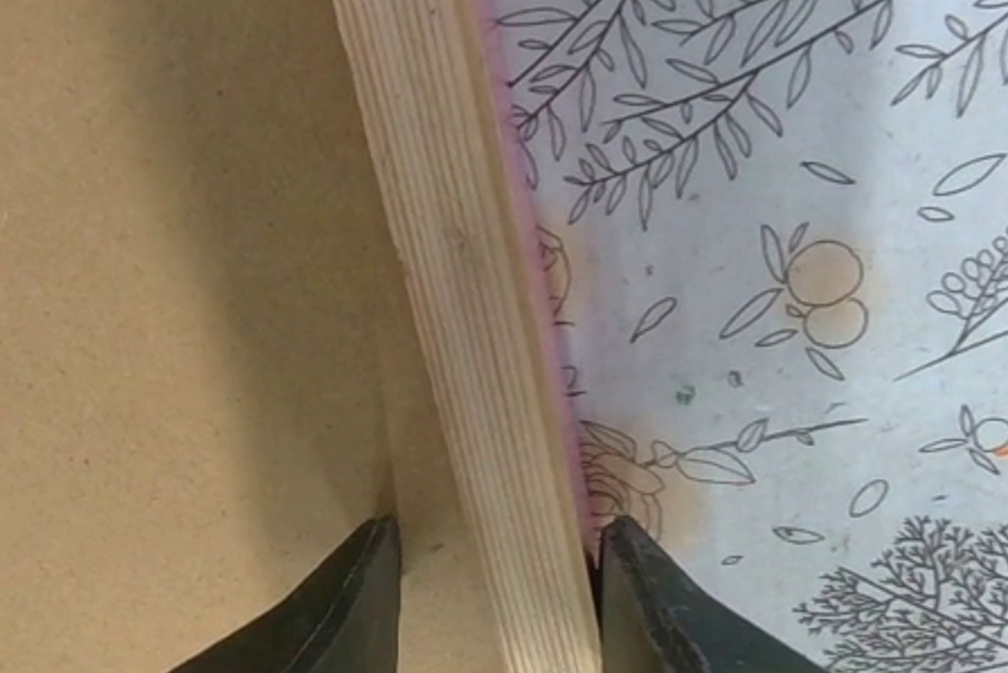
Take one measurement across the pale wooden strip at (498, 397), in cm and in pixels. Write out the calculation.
Real size ≈ 1.7 cm
Endpoints: (441, 412), (554, 384)
Size in the image = √((554 - 441)² + (412 - 384)²) = 116 px
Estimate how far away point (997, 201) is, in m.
0.13
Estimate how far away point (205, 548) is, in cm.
16.2
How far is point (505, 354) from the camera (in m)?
0.13
